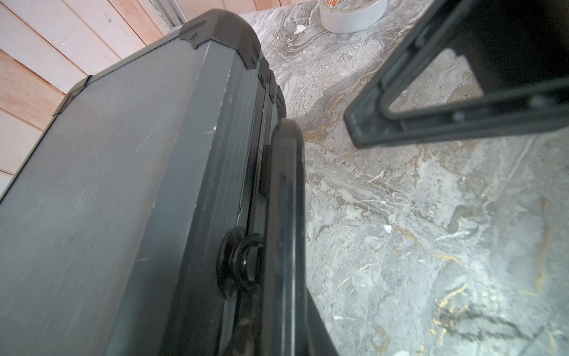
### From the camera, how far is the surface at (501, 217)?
151 mm

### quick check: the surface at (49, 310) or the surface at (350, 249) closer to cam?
The surface at (49, 310)

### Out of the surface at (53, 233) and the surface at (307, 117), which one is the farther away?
The surface at (307, 117)

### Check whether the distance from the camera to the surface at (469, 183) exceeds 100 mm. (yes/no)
Yes

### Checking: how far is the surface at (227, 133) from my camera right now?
102 mm

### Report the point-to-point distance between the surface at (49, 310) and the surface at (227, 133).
104 mm

